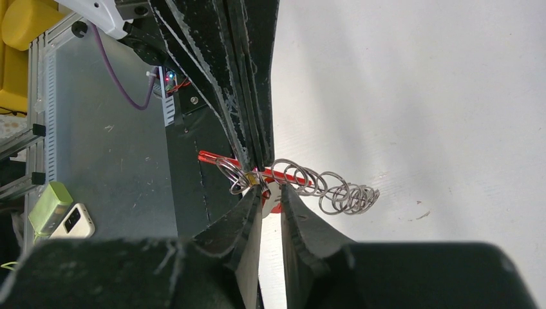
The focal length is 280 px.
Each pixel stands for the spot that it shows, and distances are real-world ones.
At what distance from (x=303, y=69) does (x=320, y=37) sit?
55mm

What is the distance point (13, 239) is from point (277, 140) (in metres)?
0.870

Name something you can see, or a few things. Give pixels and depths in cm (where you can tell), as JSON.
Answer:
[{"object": "small white-and-red key", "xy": [273, 198]}, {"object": "green box", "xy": [51, 203], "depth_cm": 58.6}]

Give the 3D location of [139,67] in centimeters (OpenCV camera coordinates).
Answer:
(-28.7, -19.2, 59.1)

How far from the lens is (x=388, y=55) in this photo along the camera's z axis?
0.381 metres

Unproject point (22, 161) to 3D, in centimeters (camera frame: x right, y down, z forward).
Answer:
(-66.3, 1.3, 72.7)

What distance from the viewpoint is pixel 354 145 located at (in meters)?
0.378

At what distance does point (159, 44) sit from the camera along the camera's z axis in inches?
17.83

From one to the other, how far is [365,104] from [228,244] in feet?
1.155

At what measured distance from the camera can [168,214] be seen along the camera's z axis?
490mm

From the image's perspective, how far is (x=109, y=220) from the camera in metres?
0.548

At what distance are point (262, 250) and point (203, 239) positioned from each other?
347 mm

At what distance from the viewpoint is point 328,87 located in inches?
16.07

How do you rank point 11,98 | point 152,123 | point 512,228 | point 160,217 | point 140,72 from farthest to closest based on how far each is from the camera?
point 11,98, point 140,72, point 152,123, point 160,217, point 512,228

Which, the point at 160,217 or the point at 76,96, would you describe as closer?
the point at 160,217

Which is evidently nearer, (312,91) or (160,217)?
(312,91)

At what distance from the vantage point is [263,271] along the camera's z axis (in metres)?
0.398

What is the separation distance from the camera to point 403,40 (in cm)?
37.6
